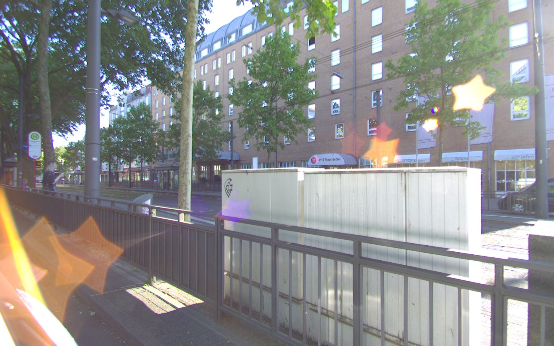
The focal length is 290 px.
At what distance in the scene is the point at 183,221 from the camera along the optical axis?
9530 millimetres

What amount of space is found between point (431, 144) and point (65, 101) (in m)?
26.1

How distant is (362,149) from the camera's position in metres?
30.3

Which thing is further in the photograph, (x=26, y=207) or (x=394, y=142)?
(x=394, y=142)

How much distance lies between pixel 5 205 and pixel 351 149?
2817 centimetres

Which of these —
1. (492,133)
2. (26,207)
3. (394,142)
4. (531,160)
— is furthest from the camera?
(394,142)

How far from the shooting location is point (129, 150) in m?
39.7

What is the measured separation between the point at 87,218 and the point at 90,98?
242cm

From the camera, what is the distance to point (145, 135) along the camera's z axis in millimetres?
38119

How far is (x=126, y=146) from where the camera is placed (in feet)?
127

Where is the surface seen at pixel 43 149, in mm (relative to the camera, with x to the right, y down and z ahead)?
(-9357, -889, 11762)

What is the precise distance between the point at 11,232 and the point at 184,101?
7.52m

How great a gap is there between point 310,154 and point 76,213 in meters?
30.4

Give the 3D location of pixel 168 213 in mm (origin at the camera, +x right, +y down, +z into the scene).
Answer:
(-4096, 1569, 11261)

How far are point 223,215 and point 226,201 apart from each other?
317 inches

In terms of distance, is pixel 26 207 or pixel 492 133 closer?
pixel 26 207

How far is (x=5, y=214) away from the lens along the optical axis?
430 inches

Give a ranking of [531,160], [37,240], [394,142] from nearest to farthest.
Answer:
[37,240] → [531,160] → [394,142]

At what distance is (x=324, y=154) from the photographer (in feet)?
110

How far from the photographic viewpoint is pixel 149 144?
40.0 m

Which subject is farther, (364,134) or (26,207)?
(364,134)

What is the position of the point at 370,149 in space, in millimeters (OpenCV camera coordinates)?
(10111, -2259, 29747)

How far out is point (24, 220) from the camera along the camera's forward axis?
9397 mm
